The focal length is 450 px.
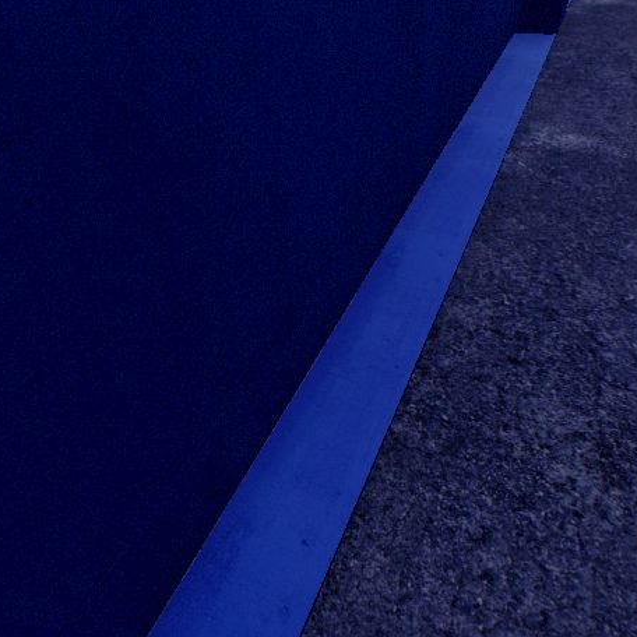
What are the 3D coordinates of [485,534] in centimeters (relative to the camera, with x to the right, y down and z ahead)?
(67, 88, 176)

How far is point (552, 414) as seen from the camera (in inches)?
83.6

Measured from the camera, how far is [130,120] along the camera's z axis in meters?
0.99

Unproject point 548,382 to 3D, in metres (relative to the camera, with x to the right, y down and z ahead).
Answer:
(1.16, 0.33, 2.26)

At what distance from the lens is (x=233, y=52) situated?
4.09 ft

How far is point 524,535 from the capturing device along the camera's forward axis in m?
1.74

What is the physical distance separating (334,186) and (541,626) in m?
1.91

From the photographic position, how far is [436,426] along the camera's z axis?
2.12 m

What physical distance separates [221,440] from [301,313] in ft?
2.27

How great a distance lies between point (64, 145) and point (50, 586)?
1041mm

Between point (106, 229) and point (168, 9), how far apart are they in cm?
50

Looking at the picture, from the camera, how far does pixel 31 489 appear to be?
3.17 ft

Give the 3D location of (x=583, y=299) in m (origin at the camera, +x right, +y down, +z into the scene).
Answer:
(1.55, -0.10, 2.65)

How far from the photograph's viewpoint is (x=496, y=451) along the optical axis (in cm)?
201

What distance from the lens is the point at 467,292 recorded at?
2.77 meters

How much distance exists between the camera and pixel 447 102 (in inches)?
145

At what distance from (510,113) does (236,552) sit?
448 centimetres

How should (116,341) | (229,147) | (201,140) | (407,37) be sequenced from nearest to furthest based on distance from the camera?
(116,341) → (201,140) → (229,147) → (407,37)

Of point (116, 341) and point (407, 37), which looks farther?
point (407, 37)

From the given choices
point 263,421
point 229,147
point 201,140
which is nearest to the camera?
point 201,140

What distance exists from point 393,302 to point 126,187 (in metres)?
1.90

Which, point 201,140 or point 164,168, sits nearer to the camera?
point 164,168

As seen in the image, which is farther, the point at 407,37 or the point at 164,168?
the point at 407,37
